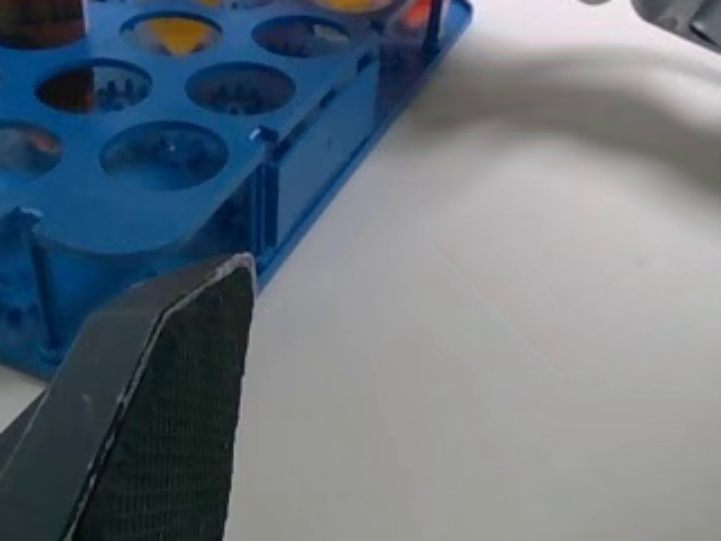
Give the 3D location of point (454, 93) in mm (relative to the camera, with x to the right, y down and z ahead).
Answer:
(35, -65, 323)

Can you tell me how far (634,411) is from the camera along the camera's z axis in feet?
0.700

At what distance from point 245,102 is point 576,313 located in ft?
0.346

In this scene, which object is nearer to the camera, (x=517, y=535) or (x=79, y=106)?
(x=517, y=535)

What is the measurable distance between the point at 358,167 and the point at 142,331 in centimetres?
20.7

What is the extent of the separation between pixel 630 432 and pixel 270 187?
0.104m

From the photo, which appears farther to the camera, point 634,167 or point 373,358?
point 634,167

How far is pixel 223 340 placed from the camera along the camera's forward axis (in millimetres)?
95

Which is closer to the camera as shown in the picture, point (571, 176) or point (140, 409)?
point (140, 409)

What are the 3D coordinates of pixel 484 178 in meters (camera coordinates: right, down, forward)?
(0.039, -0.029, 0.282)

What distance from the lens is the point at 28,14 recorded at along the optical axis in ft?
0.757

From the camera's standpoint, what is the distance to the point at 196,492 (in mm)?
84

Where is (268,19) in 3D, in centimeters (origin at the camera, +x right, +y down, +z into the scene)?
(-2.7, -7.3, 25.7)

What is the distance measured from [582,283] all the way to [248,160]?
103 mm

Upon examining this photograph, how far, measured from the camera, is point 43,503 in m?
0.063

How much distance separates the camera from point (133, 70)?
0.234 meters

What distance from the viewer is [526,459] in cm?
20.1

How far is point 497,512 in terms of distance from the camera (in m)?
0.190

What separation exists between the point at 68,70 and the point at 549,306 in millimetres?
140

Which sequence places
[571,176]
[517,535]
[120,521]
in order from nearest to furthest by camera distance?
[120,521], [517,535], [571,176]

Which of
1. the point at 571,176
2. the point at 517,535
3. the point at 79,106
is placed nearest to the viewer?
the point at 517,535

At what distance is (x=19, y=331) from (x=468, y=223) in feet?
0.411

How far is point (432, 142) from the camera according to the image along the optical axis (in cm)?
29.7
